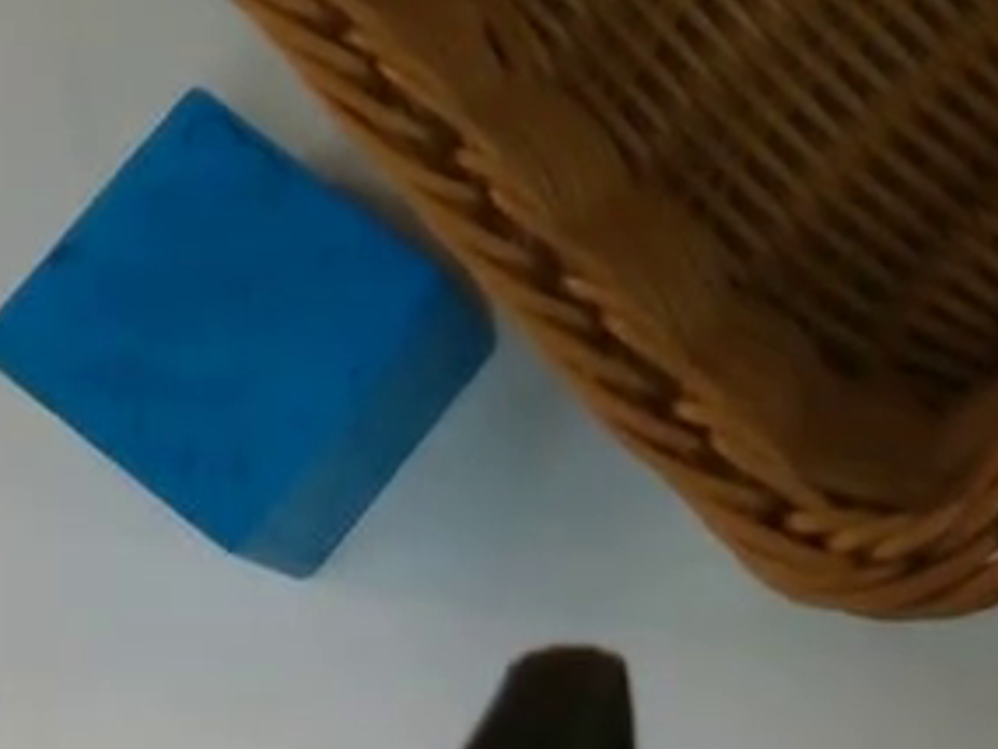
Quick check: width of the blue cube? About 6.3 cm.
